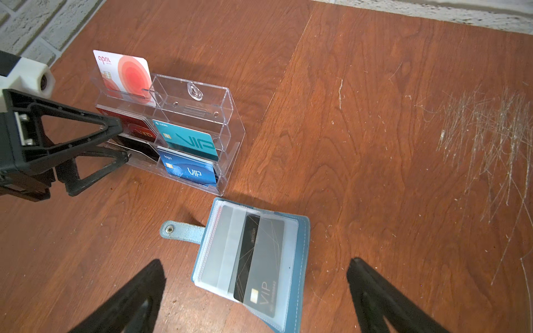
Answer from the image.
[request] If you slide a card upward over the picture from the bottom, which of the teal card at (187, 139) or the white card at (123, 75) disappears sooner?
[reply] the teal card
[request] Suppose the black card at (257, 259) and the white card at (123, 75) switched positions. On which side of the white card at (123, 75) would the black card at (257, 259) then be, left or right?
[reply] left
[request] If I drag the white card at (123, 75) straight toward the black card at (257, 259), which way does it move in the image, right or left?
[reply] right
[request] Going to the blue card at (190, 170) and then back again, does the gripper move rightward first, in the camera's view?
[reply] no
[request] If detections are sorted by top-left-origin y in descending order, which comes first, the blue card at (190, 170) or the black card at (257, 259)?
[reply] the black card
